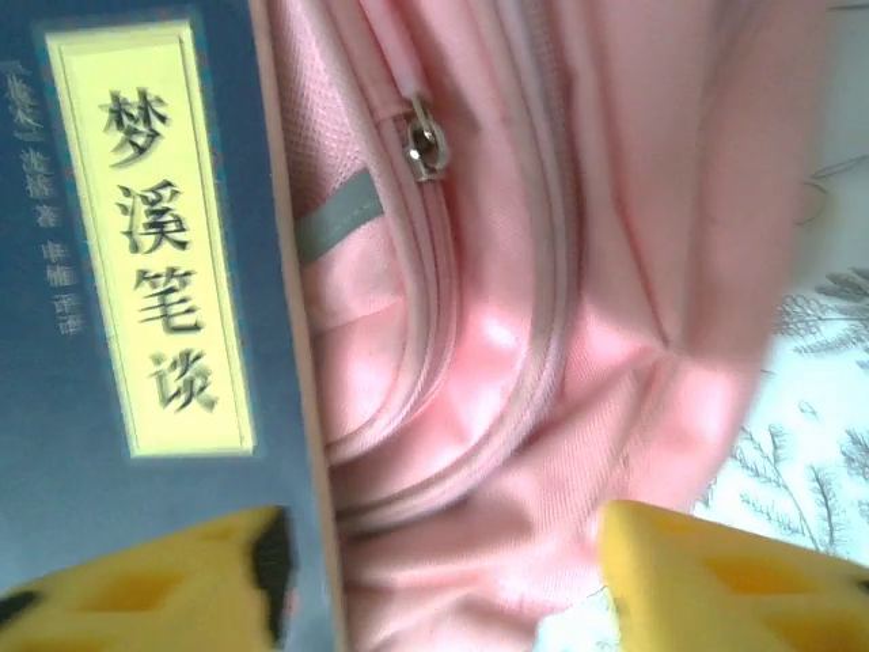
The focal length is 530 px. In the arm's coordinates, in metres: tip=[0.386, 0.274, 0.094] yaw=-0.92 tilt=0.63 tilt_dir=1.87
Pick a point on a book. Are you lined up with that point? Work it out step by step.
Book: pixel (158, 400)
Where the gripper would land if lowered vertically: (511, 467)
Gap right in the image ≈ -0.065 m
Gap up in the image ≈ 0.015 m
Image right, in the arm's axes = (cos(yaw), sin(yaw)) = (cos(-0.92), sin(-0.92)) = (0.606, -0.796)
Image up, in the arm's axes = (-sin(yaw), cos(yaw)) = (0.796, 0.606)
Move = gap right × image right + gap up × image up = -0.065 × (0.606, -0.796) + 0.015 × (0.796, 0.606) = (-0.027, 0.061) m
Goal = tip + move = (0.386, 0.274) + (-0.027, 0.061) = (0.359, 0.335) m
Length of the move = √((-0.027)² + 0.061²) = 0.067 m
Lined up (within 0.02 m)? 0.067 ≥ 0.02, so no
